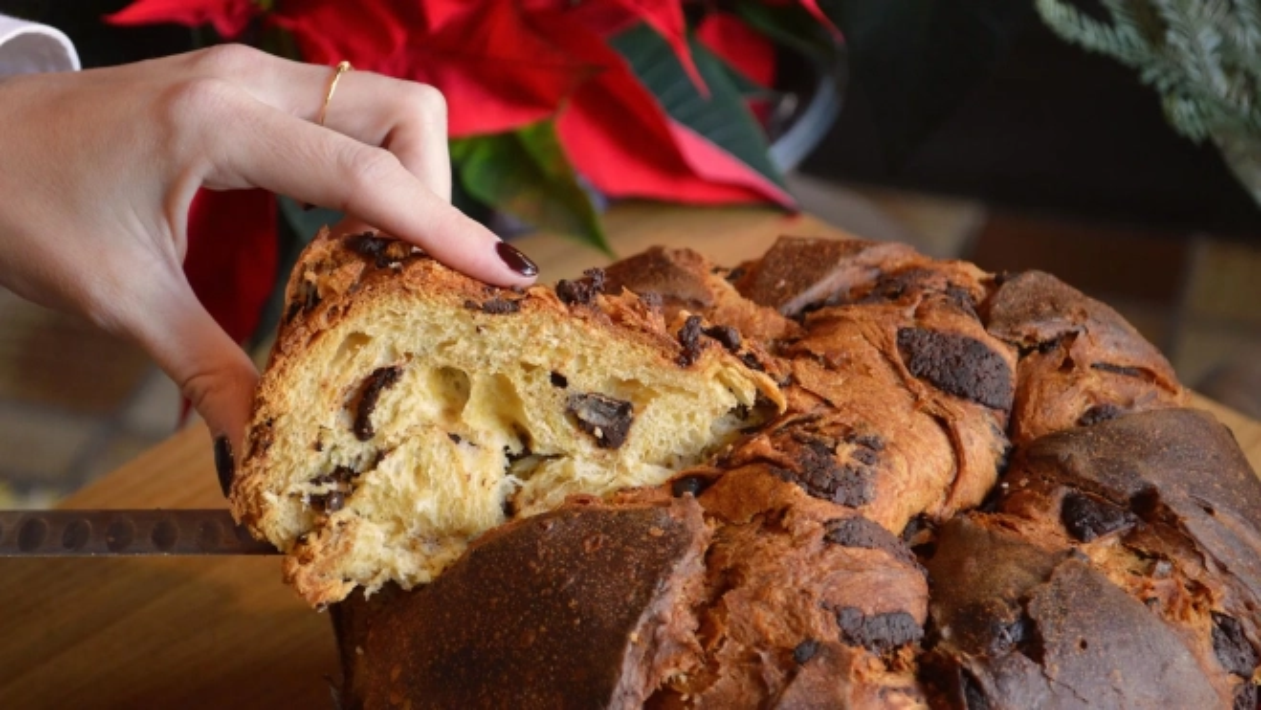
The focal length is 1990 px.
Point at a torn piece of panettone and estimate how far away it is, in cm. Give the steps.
Pixel: (465, 408)
Edge pixels: (243, 446), (768, 377)
Apparent size = √((768 − 243)² + (446 − 377)²) = 530 px
Real size ≈ 12.3 cm
Depth = focal length × real size / apparent size = 1990 × 12.3 / 530 = 46.2 cm
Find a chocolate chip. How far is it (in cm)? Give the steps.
Pixel: (957, 366)
Edge pixels: (898, 337), (1013, 393)
Apparent size = √((1013 − 898)² + (393 − 337)²) = 128 px
Real size ≈ 3.1 cm
Depth = focal length × real size / apparent size = 1990 × 3.1 / 128 = 48.2 cm
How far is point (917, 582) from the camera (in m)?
0.44
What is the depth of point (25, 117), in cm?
52.3
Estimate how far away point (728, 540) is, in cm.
44.4
